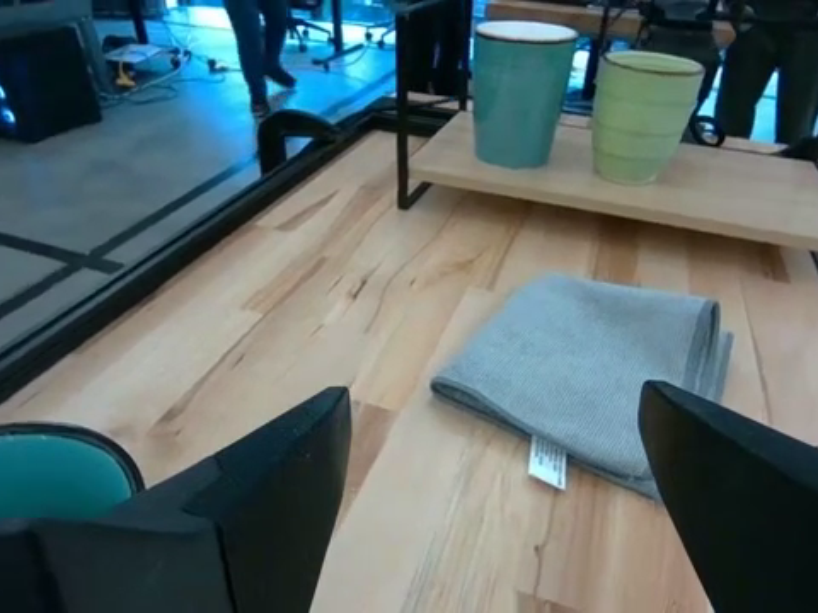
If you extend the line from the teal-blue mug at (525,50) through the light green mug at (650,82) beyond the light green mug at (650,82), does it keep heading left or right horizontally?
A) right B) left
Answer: A) right
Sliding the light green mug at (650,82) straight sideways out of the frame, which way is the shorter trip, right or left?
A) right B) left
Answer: A) right
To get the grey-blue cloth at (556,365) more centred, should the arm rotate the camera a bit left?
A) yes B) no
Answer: B) no
